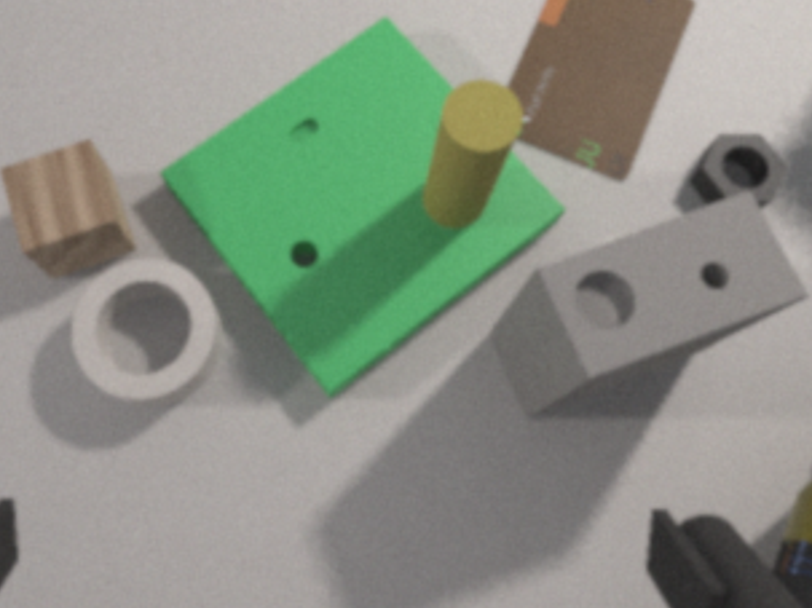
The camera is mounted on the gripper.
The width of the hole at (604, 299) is 1.6 cm.
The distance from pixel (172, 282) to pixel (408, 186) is 8.9 cm.
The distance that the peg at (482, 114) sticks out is 6.4 cm.
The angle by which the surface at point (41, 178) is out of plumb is 90°.
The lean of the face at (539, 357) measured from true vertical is 0°.
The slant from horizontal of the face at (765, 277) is 0°.
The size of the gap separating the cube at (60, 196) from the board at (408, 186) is 1.7 cm.
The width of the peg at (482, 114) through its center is 2.2 cm.
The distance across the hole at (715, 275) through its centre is 0.7 cm.
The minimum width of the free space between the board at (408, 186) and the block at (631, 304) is 1.6 cm.
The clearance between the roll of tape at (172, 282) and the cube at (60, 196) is 1.0 cm.
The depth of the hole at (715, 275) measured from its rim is 1.0 cm.
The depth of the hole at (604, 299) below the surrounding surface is 0.5 cm.
